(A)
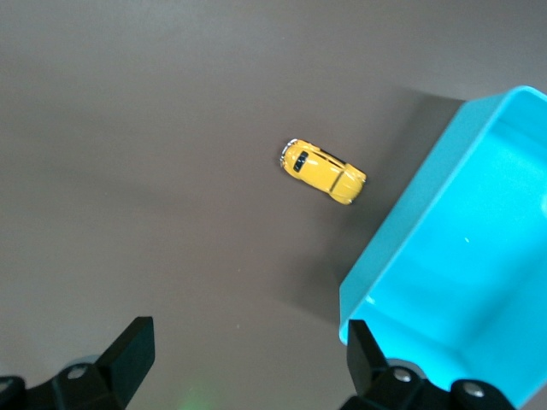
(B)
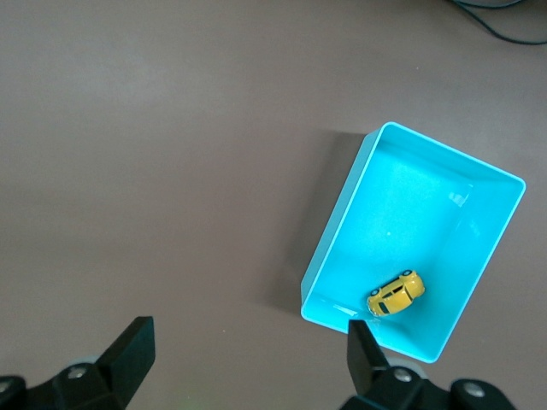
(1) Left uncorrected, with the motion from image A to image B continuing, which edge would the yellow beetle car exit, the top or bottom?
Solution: Bottom.
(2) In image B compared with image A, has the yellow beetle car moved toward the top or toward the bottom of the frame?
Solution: Toward the bottom.
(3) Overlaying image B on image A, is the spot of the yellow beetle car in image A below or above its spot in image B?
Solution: Above.
